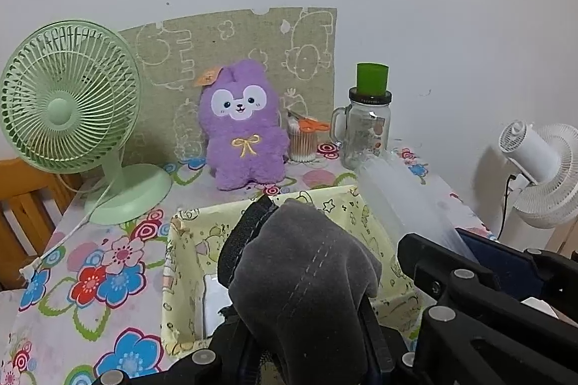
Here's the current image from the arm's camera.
Input: If the camera moved only as far as the green desk fan is away, would it still fall short of the purple plush bunny?
Output: Yes
Input: If this image were displayed mirrored, would the green desk fan show up on the left or right half?
Output: Right
Input: Turning the photo upside down by spinning it 180 degrees, on which side would the green desk fan appear, left or right?
Output: Right
